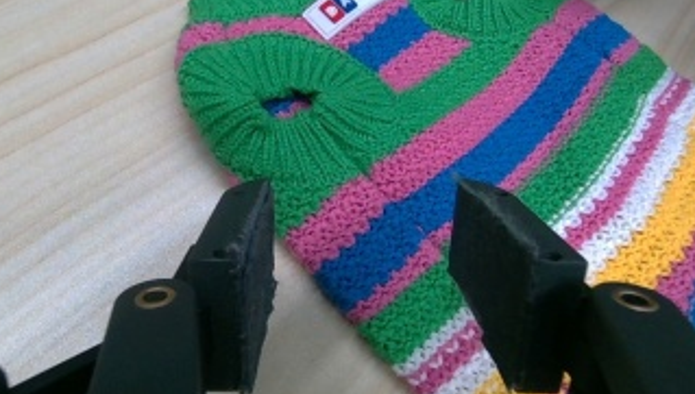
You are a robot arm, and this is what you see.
What's the range from the camera to the spot at x=194, y=31? (in mm) Number only. -> 150
How far away does the spot at x=589, y=99 sit from the point where this was shot? (in mm) Number only. -> 170
What is the depth value of the spot at x=168, y=144? (in mm) Number only. -> 147
What is the depth value of the spot at x=584, y=88? (in mm) Number only. -> 172
closest to cam between the spot at x=691, y=299 and the spot at x=550, y=92? -> spot at x=691, y=299
How far does the spot at x=406, y=192 lie from the point of view of this shot? (in mm) Number only. -> 143
